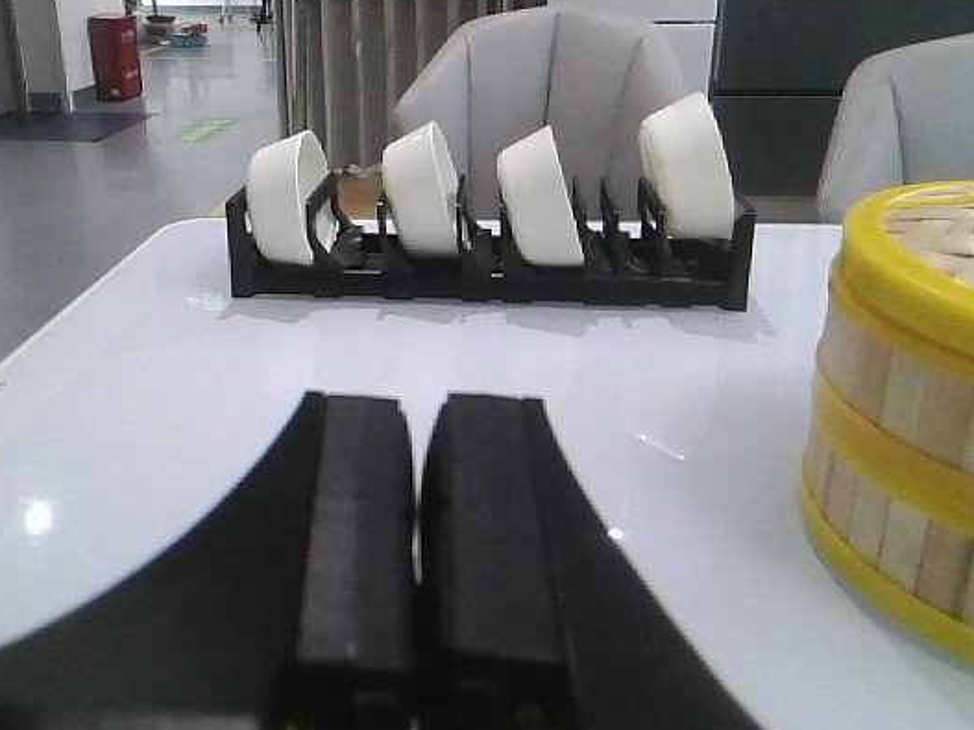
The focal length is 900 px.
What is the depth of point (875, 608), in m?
0.385
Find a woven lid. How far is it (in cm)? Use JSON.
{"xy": [925, 255], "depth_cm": 36.9}
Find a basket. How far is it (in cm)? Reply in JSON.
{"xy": [908, 444], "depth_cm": 36.3}
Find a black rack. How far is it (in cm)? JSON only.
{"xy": [649, 268], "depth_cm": 72.6}
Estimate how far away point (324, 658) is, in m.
0.071
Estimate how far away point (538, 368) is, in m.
0.605
